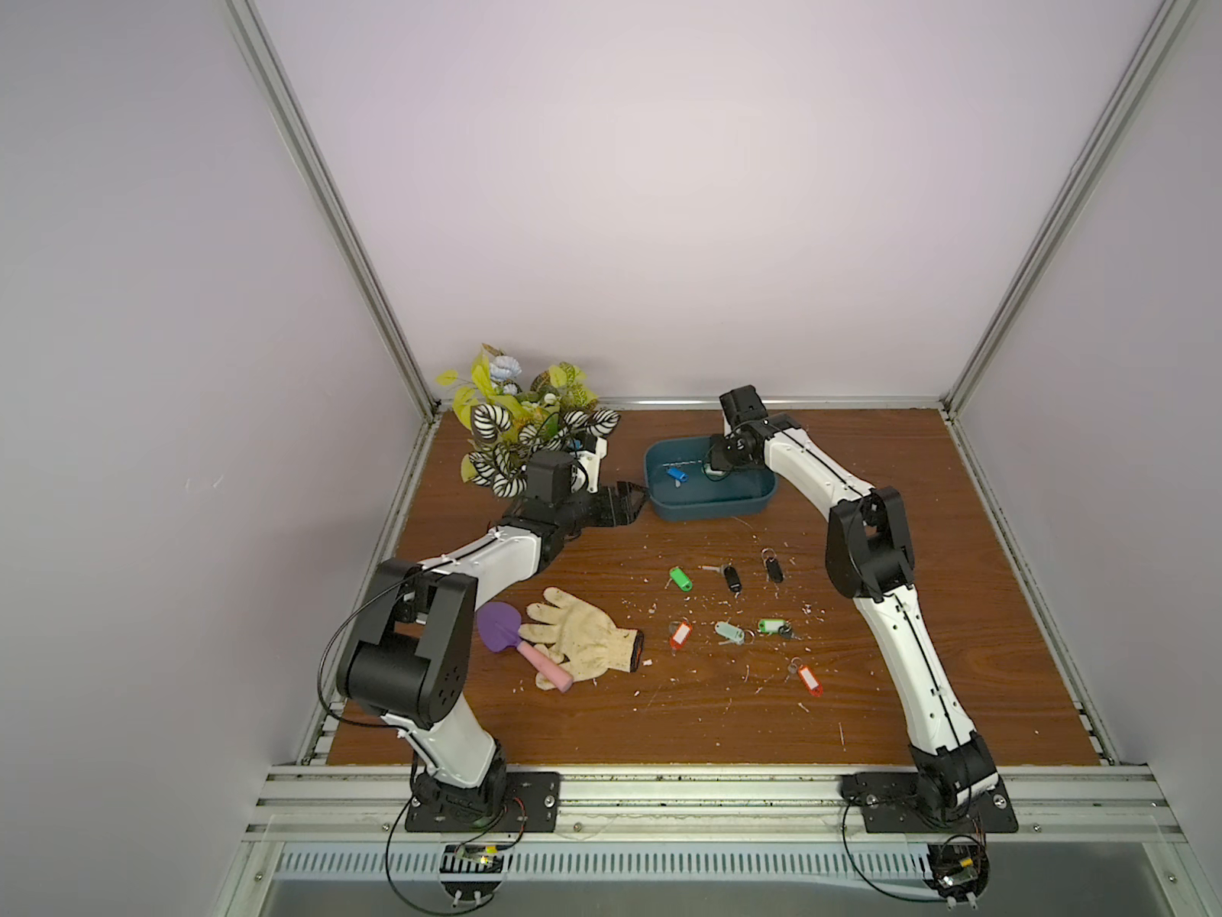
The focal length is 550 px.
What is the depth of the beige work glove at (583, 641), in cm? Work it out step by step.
Opposite edges: (567, 672), (599, 610)
Actual size ≈ 10.8 cm
Size in the image = √((599 − 567)² + (672 − 610)²) = 70 px
Depth = focal length × actual size ÷ size in the image = 550 × 10.8 ÷ 70 = 84.9 cm
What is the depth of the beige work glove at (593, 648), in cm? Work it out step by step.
Opposite edges: (544, 623), (642, 672)
Actual size ≈ 18.1 cm
Size in the image = √((642 − 544)² + (672 − 623)²) = 110 px
Depth = focal length × actual size ÷ size in the image = 550 × 18.1 ÷ 110 = 90.5 cm
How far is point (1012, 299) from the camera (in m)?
1.033
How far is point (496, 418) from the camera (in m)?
0.854
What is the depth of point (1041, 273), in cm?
98.0
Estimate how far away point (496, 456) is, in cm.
83.7
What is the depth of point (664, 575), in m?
0.973
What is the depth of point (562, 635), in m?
0.894
